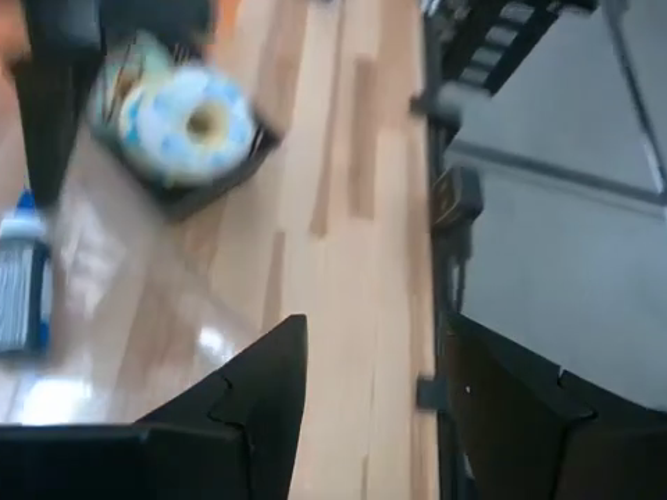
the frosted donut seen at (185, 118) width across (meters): 0.096
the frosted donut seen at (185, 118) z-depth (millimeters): 318
